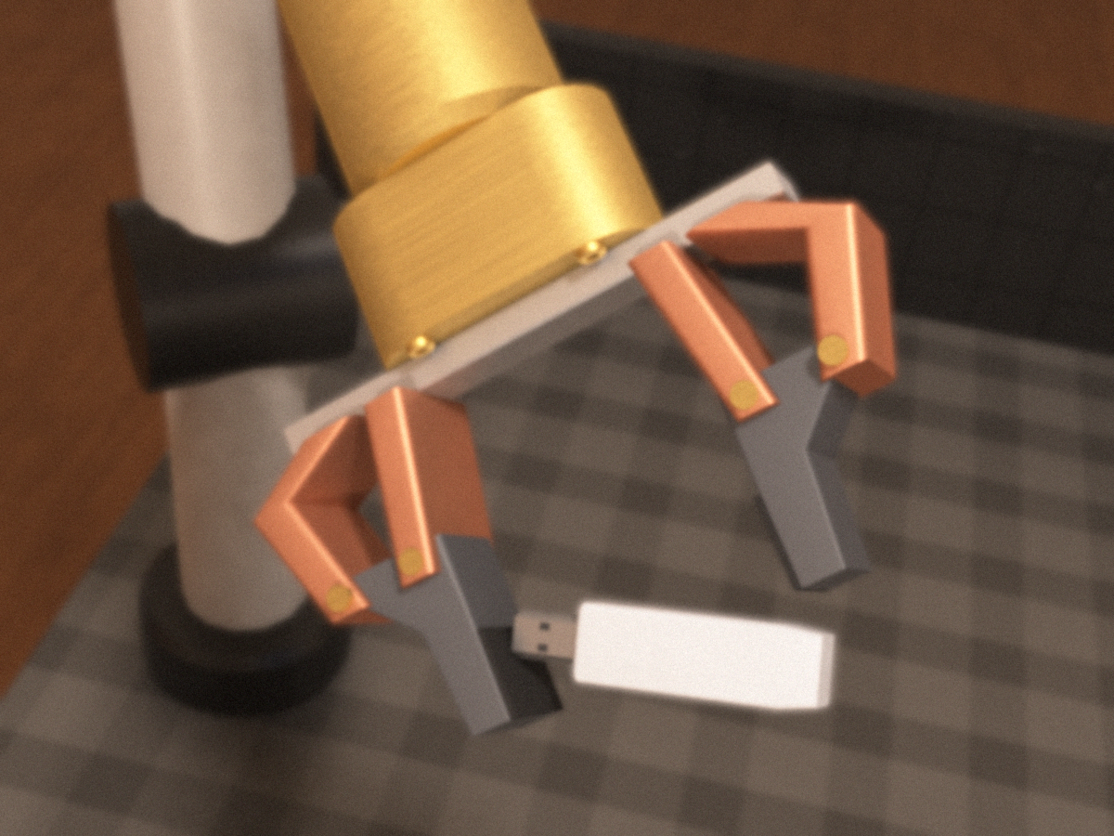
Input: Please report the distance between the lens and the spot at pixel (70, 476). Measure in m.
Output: Approximately 1.622 m
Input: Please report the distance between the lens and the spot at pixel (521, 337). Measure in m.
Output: Approximately 0.260 m
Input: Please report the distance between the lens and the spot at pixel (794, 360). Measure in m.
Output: Approximately 0.236 m
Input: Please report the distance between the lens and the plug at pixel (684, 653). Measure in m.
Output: Approximately 0.243 m
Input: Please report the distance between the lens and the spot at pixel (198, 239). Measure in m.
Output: Approximately 0.501 m
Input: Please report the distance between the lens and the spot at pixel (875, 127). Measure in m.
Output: Approximately 0.818 m
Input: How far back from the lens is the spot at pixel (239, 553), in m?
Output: Approximately 0.583 m
